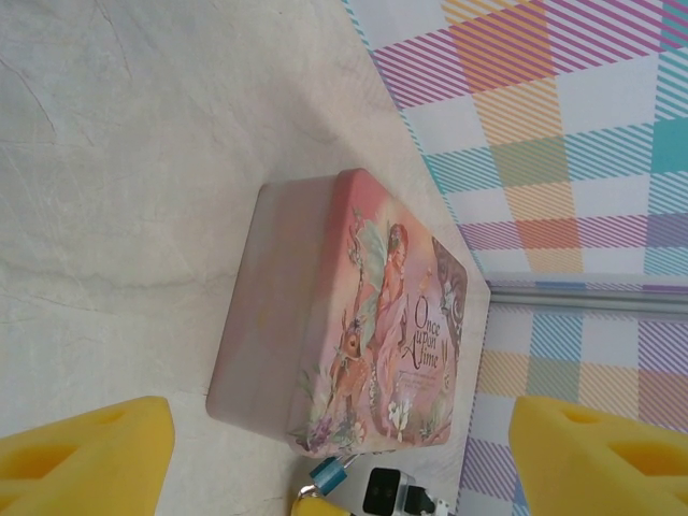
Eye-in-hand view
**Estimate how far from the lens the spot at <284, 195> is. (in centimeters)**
roughly 29.9 cm

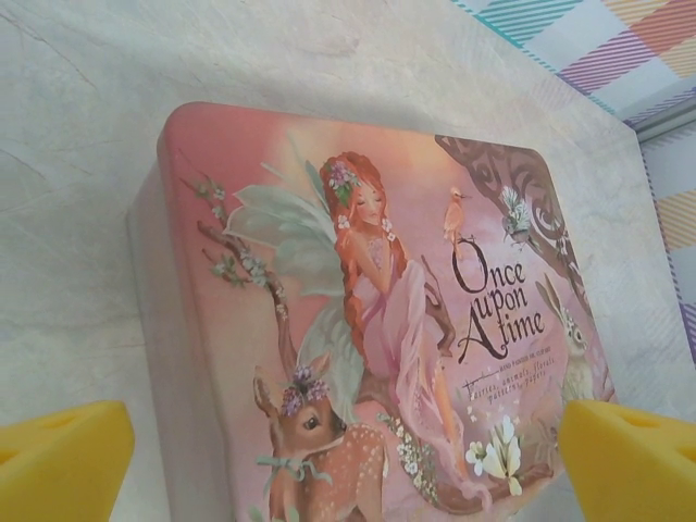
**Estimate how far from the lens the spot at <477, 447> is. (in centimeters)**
roughly 18.0 cm

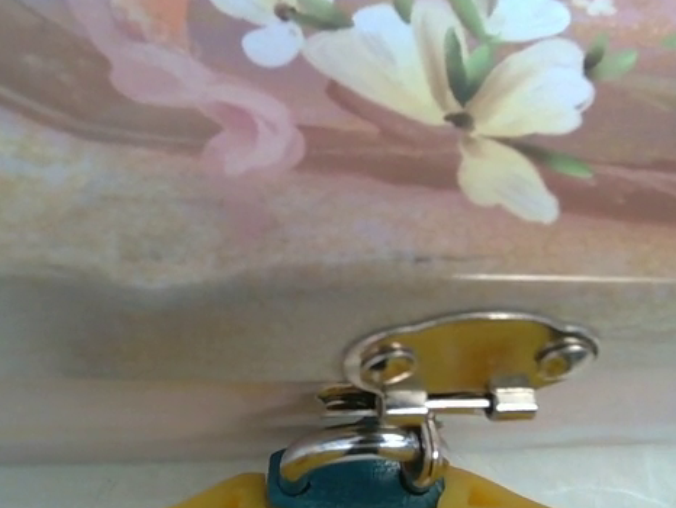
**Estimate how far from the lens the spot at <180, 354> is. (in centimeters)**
roughly 6.8 cm

